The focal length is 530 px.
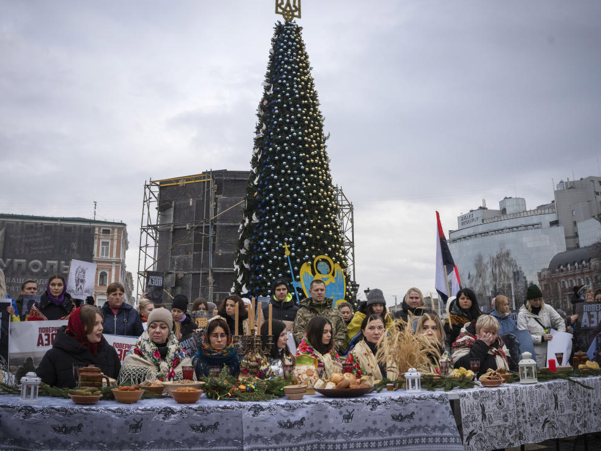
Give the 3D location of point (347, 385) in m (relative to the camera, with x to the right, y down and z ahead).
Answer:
(0.34, 1.15, 3.80)

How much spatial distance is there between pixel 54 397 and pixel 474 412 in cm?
302

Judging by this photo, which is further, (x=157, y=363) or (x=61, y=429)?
(x=157, y=363)

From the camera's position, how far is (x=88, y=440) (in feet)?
10.5

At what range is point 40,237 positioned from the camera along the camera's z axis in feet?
169

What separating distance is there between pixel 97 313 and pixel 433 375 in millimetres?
2925

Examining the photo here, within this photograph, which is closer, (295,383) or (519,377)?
(295,383)

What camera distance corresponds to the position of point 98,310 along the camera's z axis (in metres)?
4.79

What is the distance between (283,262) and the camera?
13.3m

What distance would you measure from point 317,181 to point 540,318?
740 cm

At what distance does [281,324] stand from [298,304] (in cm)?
509

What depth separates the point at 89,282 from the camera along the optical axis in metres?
8.92

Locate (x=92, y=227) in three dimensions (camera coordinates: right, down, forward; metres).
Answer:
(-21.35, 0.18, 54.26)

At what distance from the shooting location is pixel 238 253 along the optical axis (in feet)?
46.1

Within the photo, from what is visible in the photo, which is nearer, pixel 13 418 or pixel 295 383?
pixel 13 418

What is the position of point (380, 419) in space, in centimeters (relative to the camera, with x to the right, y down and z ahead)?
(55, 133, 363)

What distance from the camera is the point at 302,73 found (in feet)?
47.0

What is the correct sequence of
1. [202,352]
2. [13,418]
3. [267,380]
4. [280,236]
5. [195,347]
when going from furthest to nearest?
[280,236] > [195,347] > [202,352] > [267,380] > [13,418]

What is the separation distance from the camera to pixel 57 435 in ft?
10.5

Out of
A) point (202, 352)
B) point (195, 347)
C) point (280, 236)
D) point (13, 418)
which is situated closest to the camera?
point (13, 418)

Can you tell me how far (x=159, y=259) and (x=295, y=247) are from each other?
17532 millimetres

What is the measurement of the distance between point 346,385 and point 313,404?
361 millimetres

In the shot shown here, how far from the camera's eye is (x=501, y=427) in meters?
4.13
